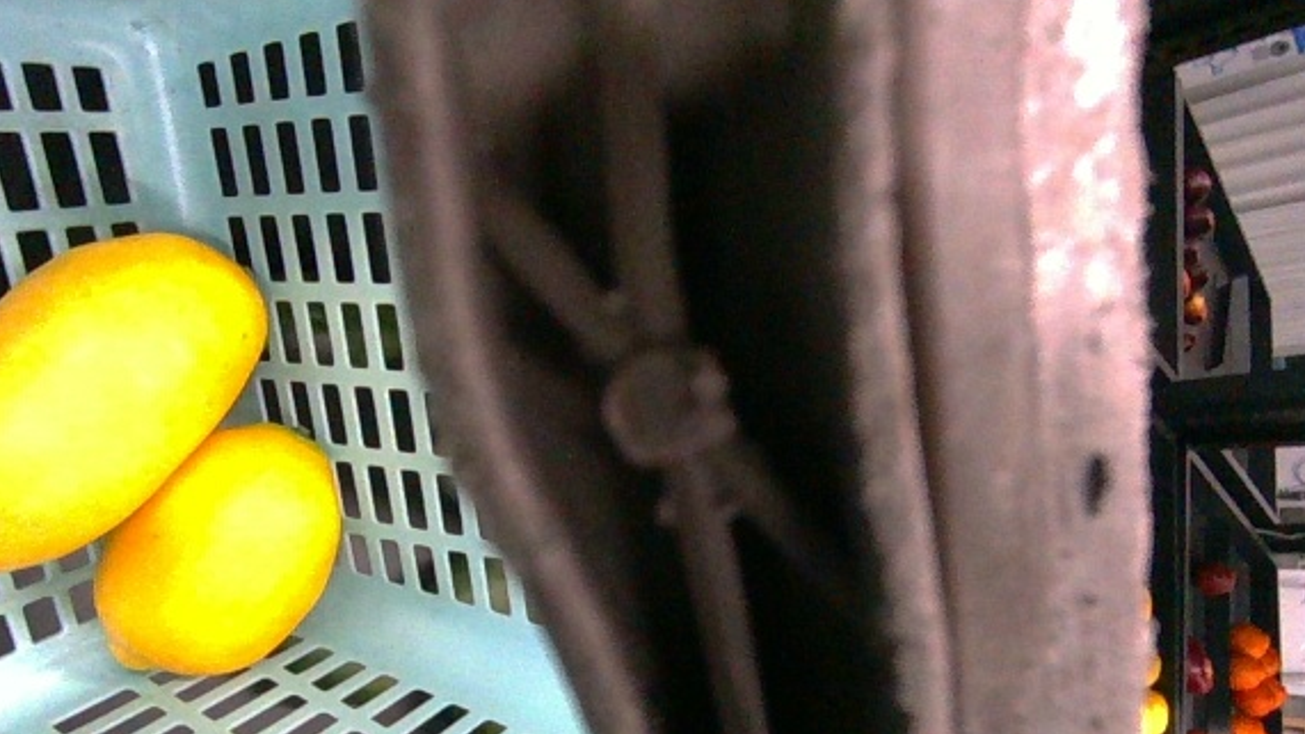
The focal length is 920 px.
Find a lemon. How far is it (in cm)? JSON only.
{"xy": [220, 552], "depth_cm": 26.8}
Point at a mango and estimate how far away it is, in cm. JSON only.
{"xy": [78, 403], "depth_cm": 22.8}
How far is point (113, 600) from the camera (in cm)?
26.8
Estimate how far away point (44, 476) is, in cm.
22.6
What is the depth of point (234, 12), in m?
0.258
